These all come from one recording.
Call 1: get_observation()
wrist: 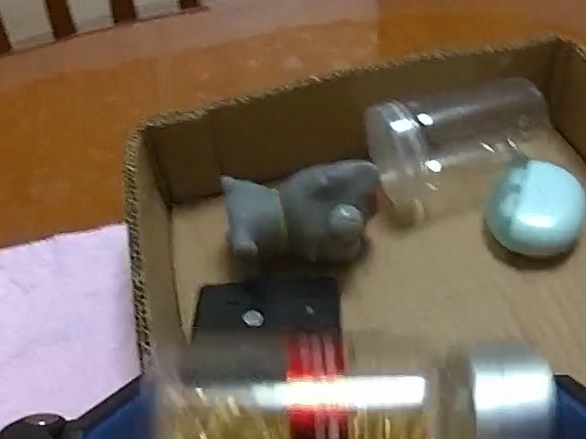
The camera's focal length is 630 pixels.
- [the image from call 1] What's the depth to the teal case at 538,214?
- 0.300 m
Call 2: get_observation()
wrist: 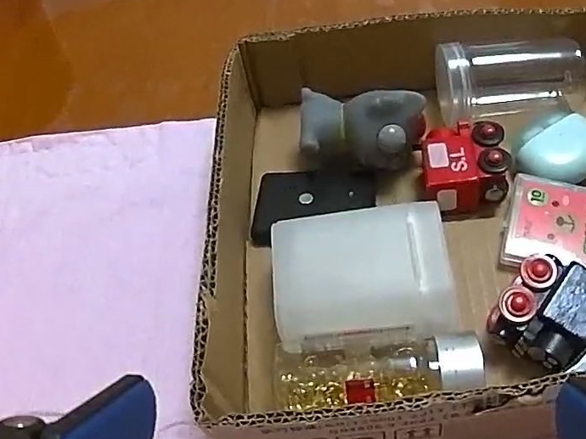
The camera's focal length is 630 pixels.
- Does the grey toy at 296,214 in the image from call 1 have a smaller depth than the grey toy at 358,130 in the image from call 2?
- yes
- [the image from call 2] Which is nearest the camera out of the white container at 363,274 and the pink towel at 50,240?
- the white container
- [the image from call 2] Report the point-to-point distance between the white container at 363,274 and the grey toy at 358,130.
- 0.096 m
